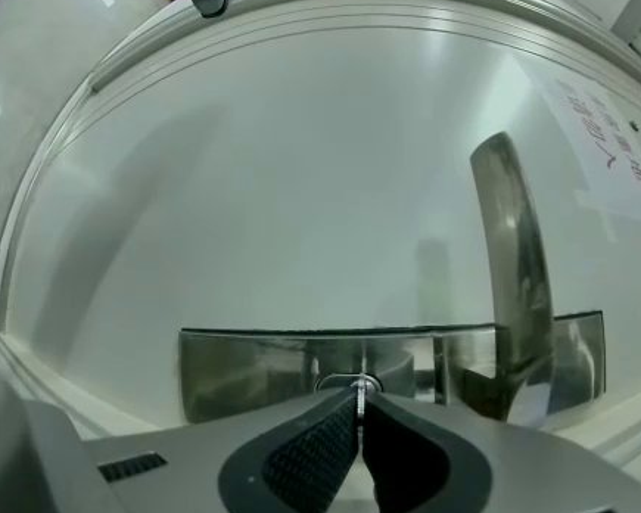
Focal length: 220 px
spatial distance the spot at pixel <408, 121> to the lock at pixel <246, 370>:
240 mm
the lock at pixel <246, 370> or the spot at pixel <408, 121> in front:
the lock at pixel <246, 370>
camera-to-spot at pixel <394, 202> distance:
156 mm
the spot at pixel <557, 376> depth estimate:
84 mm
the spot at pixel <439, 123> depth estimate:
175 mm
distance from the spot at pixel <261, 304> to the spot at pixel <248, 221>:
66 mm
